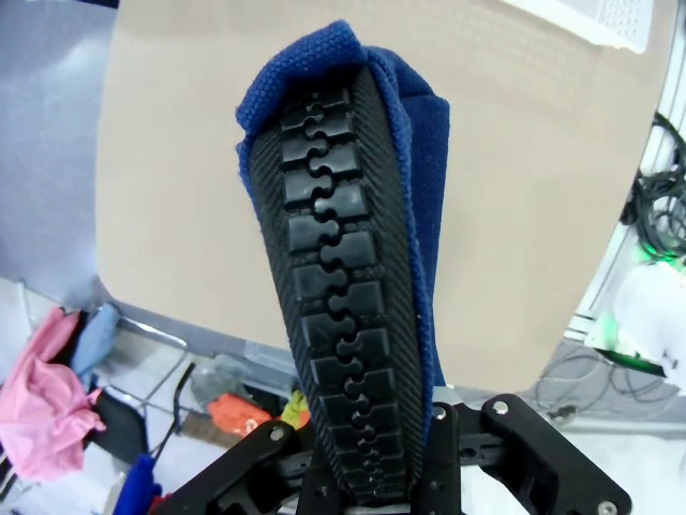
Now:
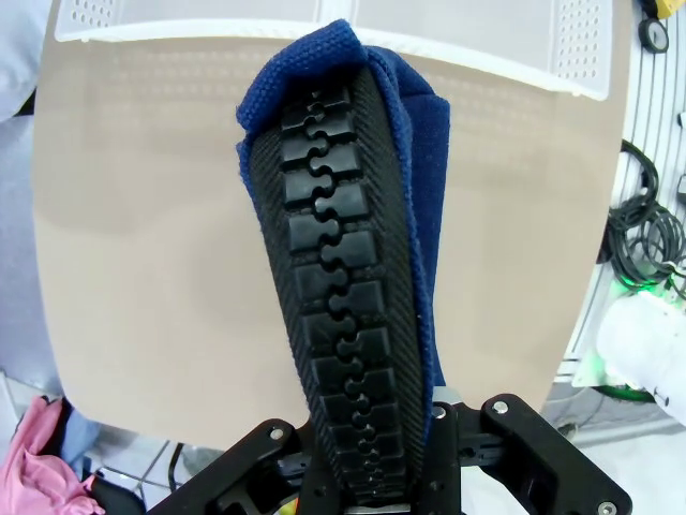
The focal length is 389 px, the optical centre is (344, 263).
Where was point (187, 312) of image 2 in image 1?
[238, 194]
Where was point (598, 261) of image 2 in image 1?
[623, 222]
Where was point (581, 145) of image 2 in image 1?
[619, 98]
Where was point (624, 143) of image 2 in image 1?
[659, 117]
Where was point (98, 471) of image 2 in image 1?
[104, 388]
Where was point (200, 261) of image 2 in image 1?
hidden
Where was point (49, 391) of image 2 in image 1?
[67, 303]
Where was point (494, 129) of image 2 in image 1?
[543, 67]
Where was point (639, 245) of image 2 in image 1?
[664, 217]
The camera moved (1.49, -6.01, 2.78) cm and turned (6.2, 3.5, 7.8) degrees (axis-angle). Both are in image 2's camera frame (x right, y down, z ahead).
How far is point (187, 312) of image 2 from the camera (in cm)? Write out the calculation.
In image 1: (238, 194)
Lens distortion: too large to triangulate
Estimated depth ≈ 35.5 cm
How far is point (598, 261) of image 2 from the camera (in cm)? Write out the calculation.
In image 1: (623, 222)
Lens distortion: too large to triangulate
Estimated depth ≈ 48.2 cm
